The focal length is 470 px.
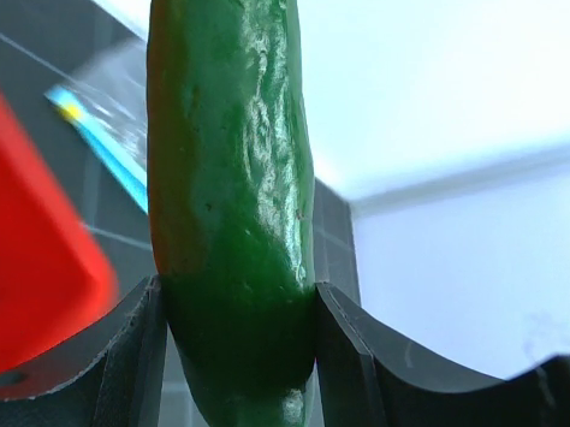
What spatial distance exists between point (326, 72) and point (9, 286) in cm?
40.4

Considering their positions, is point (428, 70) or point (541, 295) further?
point (541, 295)

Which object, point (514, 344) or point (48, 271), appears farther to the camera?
point (514, 344)

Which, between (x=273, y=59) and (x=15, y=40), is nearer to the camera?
(x=273, y=59)

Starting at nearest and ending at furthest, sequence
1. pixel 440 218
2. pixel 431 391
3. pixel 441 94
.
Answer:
pixel 431 391 → pixel 441 94 → pixel 440 218

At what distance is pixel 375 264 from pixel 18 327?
28.36 inches

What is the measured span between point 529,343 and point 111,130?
0.672 metres

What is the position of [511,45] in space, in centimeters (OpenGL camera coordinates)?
(23.8, 17.7, -52.0)

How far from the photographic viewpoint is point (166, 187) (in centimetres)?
12.1

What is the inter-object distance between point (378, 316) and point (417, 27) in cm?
51.2

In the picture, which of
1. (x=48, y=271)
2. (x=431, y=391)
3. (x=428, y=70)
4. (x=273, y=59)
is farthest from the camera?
(x=428, y=70)

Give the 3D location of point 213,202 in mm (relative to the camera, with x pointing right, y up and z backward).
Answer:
(-18, 3, -115)

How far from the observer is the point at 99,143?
1.108ft

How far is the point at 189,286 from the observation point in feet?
0.406

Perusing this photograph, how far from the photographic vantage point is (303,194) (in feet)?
0.411

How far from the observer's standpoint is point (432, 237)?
83.5 centimetres

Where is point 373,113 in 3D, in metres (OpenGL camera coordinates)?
(0.112, 0.127, -0.619)

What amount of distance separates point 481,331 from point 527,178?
0.840 ft

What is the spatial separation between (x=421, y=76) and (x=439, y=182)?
311 millimetres

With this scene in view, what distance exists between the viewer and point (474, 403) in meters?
0.048

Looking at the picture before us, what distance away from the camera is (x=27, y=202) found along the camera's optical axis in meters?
0.207

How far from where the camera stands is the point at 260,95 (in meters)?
0.112

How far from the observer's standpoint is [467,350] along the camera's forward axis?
755 mm
